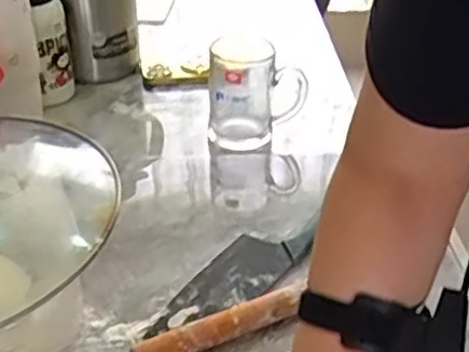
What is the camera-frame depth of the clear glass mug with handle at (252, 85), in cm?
92.0
